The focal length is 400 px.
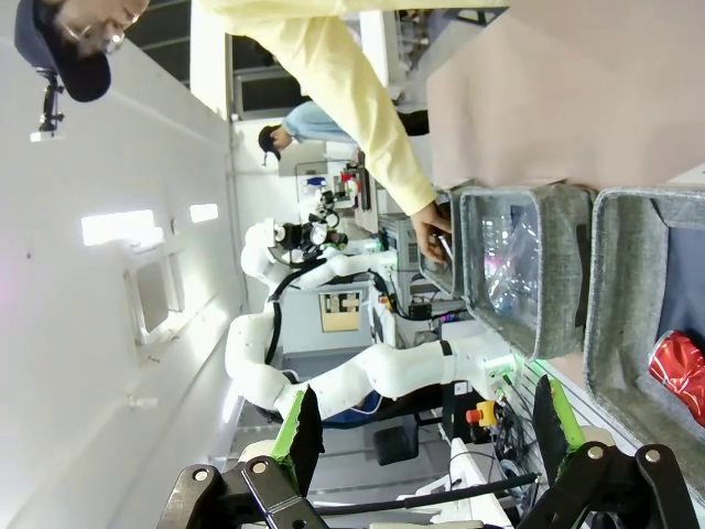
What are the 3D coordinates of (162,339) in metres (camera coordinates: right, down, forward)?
(-1.538, 0.527, 3.093)

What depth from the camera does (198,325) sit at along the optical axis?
403.6 centimetres

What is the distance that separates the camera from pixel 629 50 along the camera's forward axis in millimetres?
303

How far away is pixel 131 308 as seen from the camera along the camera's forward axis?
8.592ft

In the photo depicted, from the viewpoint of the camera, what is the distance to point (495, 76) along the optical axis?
25.17 inches

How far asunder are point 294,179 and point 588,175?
6.118m

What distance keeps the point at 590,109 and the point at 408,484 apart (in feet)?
12.772

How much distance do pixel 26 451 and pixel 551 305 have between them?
78.87 inches

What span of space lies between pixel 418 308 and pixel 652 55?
7.812 ft

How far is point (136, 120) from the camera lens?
9.421ft

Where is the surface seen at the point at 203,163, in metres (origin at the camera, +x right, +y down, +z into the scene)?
(-1.831, -1.443, 4.775)

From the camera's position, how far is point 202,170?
15.554ft

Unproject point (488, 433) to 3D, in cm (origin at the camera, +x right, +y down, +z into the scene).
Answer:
(44.8, 49.5, 115.2)

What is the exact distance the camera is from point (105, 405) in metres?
2.037

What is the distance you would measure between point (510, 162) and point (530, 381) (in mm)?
525

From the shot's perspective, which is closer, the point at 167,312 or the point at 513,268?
the point at 513,268

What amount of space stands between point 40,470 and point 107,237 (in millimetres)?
1597

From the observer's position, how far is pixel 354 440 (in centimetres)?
436.5

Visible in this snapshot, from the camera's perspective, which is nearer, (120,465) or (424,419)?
(120,465)

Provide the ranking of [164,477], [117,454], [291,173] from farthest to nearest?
[291,173] → [164,477] → [117,454]

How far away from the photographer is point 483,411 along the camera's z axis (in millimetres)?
1086

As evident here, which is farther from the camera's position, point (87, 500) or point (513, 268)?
point (87, 500)

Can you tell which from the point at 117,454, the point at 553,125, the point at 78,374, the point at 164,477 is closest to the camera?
the point at 553,125
